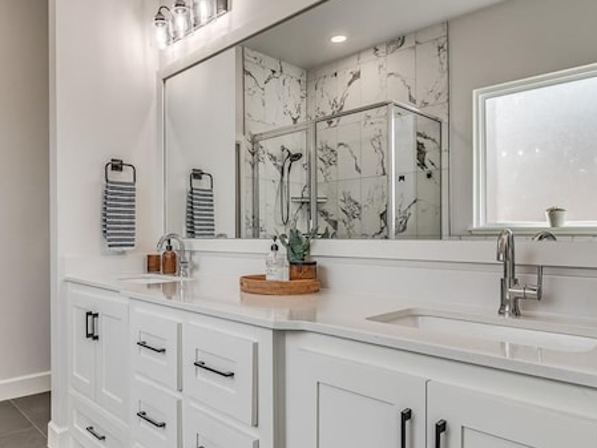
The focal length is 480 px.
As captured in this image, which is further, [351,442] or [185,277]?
[185,277]

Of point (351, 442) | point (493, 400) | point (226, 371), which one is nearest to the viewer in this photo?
point (493, 400)

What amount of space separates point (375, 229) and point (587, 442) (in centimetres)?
109

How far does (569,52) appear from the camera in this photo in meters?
1.43

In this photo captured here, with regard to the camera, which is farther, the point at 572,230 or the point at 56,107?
the point at 56,107

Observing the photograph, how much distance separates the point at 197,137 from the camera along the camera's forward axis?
262cm

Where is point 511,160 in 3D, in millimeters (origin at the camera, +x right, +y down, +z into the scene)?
(635, -191, 1521)

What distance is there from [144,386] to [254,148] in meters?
1.19

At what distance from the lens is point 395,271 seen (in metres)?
1.76

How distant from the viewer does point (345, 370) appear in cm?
112

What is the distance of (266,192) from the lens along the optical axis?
2.23 meters

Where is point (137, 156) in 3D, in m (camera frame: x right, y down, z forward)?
(-0.95, -0.40, 2.74)

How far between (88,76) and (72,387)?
5.38 feet

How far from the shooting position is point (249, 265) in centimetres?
231

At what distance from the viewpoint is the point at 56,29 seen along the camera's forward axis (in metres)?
2.38

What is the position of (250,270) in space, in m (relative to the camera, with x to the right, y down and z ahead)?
(-0.24, 0.23, 2.31)

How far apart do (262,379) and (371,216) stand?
831 millimetres

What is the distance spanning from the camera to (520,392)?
2.90ft

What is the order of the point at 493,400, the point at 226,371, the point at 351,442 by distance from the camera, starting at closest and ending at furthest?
the point at 493,400 → the point at 351,442 → the point at 226,371

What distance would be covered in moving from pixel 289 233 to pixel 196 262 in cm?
75

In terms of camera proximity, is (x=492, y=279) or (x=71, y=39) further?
(x=71, y=39)

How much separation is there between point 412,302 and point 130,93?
6.60ft

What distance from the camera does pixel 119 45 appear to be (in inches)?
105
